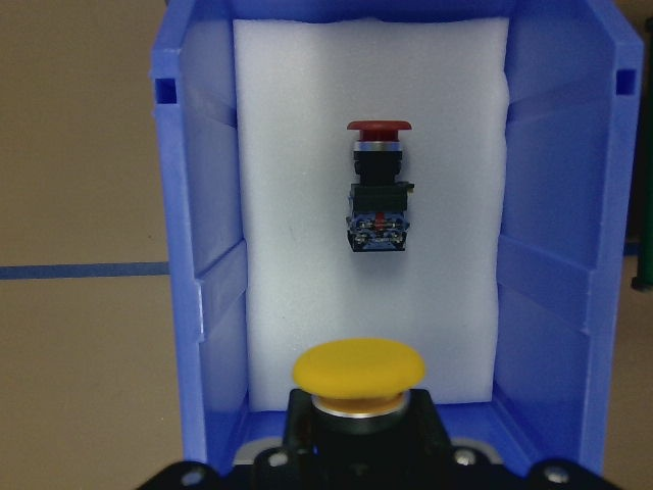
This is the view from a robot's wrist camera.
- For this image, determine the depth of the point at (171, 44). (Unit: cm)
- approx. 19.6cm
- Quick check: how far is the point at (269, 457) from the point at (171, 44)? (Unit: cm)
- approx. 16.7cm
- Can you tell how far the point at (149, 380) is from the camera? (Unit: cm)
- approx. 36.1cm
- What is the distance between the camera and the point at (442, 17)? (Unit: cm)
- approx. 29.2cm
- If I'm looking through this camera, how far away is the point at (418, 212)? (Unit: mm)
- approx. 312mm
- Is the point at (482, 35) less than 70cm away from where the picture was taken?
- yes
